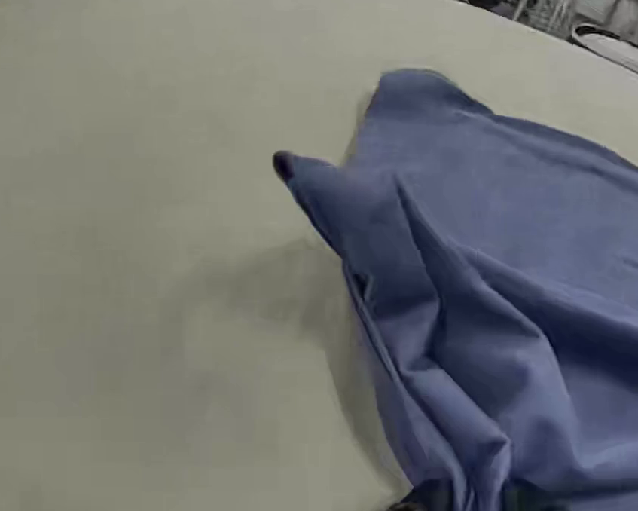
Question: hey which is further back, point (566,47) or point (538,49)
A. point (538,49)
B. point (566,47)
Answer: B. point (566,47)

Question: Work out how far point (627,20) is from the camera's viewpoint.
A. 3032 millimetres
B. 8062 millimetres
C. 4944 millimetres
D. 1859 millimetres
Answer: A. 3032 millimetres

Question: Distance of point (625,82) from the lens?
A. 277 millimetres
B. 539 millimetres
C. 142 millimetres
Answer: B. 539 millimetres

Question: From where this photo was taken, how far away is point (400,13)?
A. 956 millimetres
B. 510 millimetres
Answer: B. 510 millimetres

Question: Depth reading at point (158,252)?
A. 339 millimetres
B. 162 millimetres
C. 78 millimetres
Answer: B. 162 millimetres

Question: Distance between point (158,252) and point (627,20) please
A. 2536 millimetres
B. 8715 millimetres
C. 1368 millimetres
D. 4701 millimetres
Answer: D. 4701 millimetres

